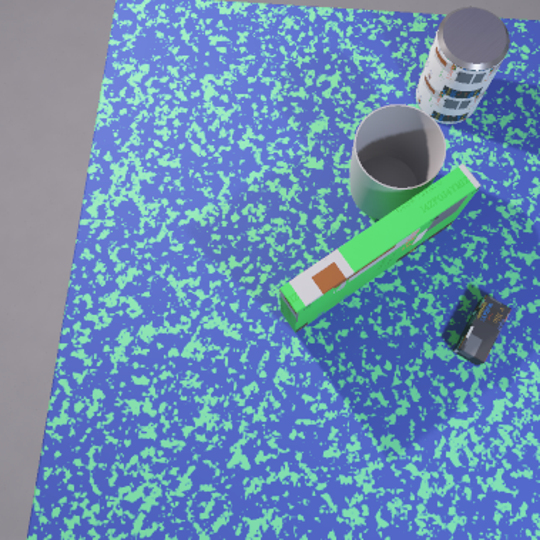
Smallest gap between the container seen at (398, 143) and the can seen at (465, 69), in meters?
0.051 meters
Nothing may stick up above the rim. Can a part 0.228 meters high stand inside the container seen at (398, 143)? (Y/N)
N
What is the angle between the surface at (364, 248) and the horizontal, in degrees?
0 degrees
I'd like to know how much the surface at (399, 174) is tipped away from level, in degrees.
0 degrees
